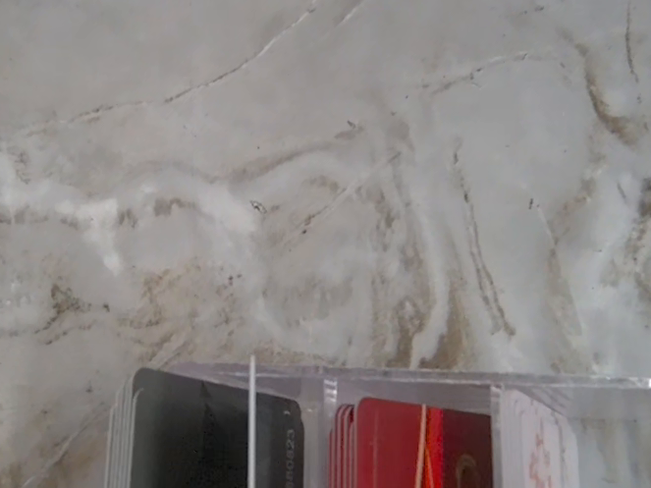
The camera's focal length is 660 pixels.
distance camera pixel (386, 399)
Looks like 13.3 cm.

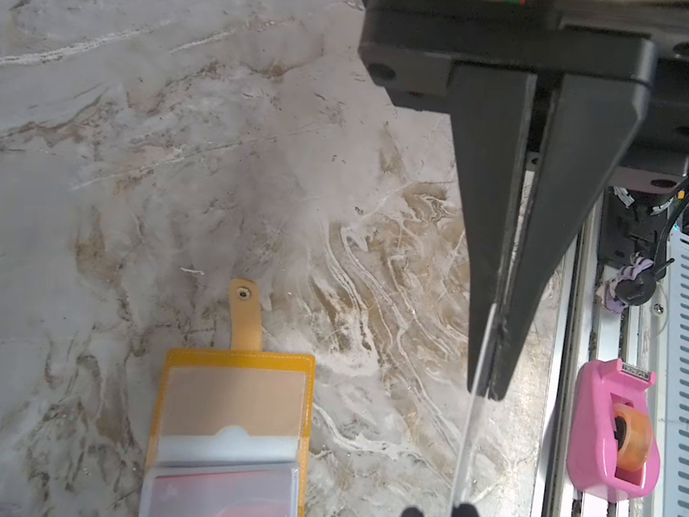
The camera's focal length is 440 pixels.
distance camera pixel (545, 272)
Looks like 10.6 cm.

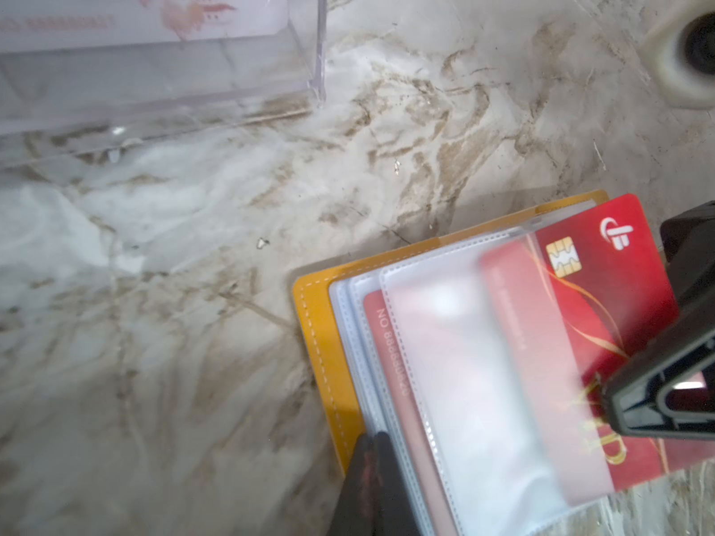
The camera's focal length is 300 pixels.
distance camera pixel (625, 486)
Looks like 8.8 cm.

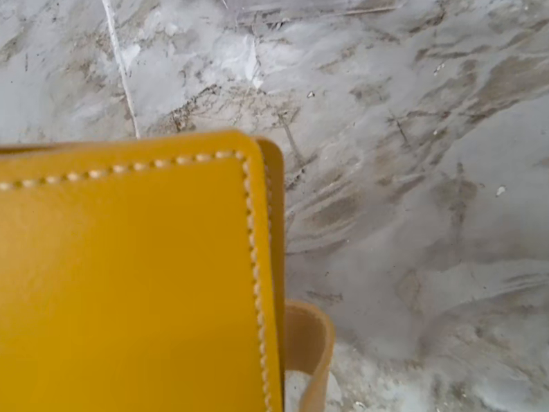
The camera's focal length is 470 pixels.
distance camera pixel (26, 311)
Looks like 7.3 cm.

